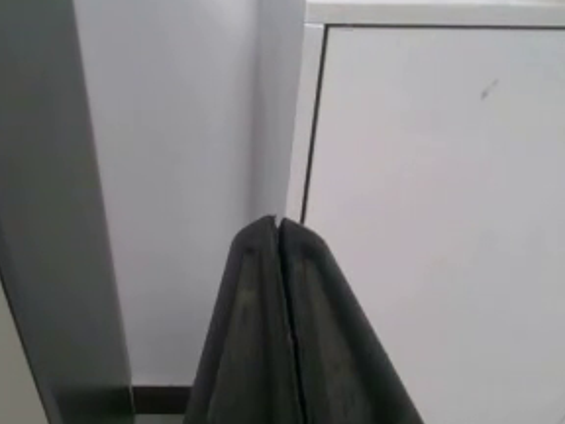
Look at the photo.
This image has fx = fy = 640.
farther-by point (181, 75) vs point (518, 150): 203 millimeters.
distance camera to point (177, 95): 527 millimeters.
distance camera to point (375, 203): 326 millimeters.
